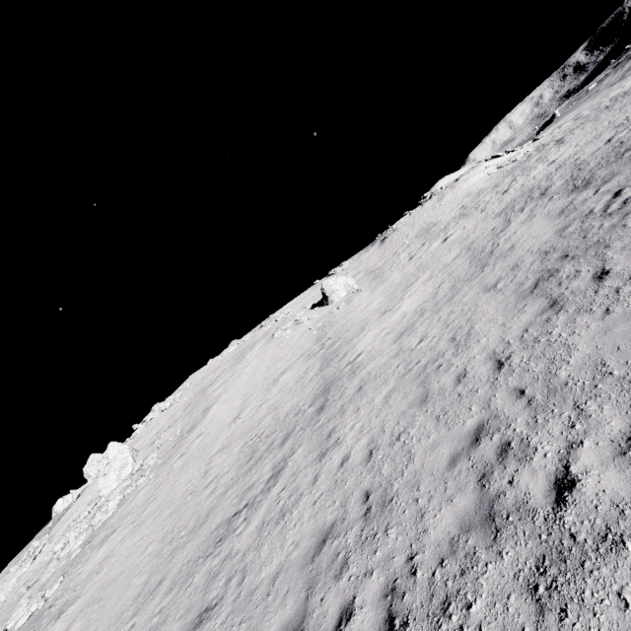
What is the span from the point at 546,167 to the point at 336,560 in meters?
25.3

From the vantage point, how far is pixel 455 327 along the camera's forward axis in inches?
440

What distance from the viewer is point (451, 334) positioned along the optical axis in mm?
11023

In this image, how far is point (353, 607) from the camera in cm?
535

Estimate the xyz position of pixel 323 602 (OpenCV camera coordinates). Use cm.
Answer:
(16, 534, 586)

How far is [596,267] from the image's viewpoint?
812 centimetres

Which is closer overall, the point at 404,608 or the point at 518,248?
the point at 404,608

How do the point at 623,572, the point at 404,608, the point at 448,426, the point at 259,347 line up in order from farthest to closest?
the point at 259,347, the point at 448,426, the point at 404,608, the point at 623,572

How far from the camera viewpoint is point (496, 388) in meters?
7.17

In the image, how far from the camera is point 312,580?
257 inches

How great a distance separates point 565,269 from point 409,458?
7.09m

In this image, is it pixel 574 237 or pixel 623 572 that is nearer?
pixel 623 572

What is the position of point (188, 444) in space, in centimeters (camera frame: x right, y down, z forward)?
(-886, 900, 2206)

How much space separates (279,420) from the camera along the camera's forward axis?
1598cm

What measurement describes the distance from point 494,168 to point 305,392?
108ft

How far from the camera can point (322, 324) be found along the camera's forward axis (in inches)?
1008

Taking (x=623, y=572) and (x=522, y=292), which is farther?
(x=522, y=292)

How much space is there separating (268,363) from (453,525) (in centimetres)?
2145

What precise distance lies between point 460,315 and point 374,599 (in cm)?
914

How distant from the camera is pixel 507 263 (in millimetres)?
12570

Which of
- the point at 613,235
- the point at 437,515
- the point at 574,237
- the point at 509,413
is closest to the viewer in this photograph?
the point at 437,515

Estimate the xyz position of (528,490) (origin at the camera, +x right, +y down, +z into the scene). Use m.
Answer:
(3.25, 2.66, 4.80)

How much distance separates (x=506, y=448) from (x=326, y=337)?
662 inches
